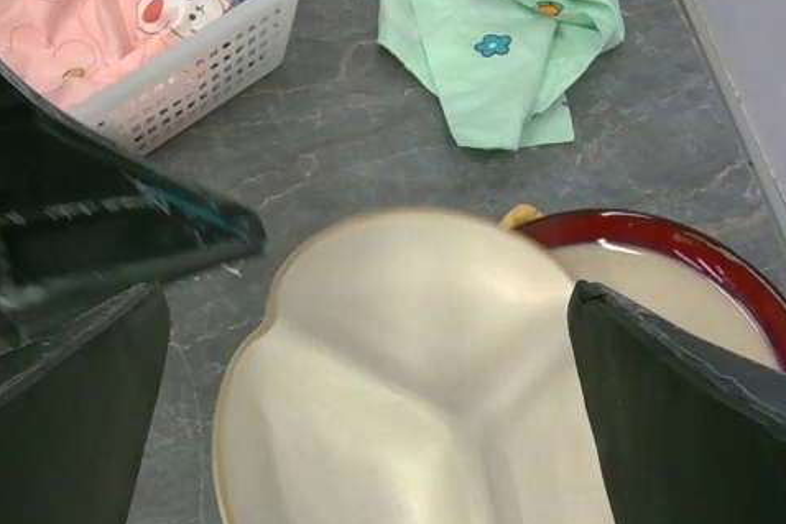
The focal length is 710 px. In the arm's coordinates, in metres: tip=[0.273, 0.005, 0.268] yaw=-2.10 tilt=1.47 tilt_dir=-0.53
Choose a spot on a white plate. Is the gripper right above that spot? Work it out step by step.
White plate: at (410, 473)
Going straight down, the gripper lands at: (378, 485)
Error right in the image ≈ 0.013 m
Error up in the image ≈ 0.005 m
Image right, in the arm's axes = (cos(yaw), sin(yaw)) = (cos(-2.10), sin(-2.10)) = (-0.505, -0.863)
Image up, in the arm's axes = (-sin(yaw), cos(yaw)) = (0.863, -0.505)
Move = error right * image right + error up * image up = 0.013 * (-0.505, -0.863) + 0.005 * (0.863, -0.505) = (-0.002, -0.014) m
New position = tip + move = (0.273, 0.005) + (-0.002, -0.014) = (0.271, -0.009) m
Length of the move = sqrt((-0.002)^2 + (-0.014)^2) = 0.014 m
Lined up (within 0.02 m)? 0.014 < 0.02, so yes
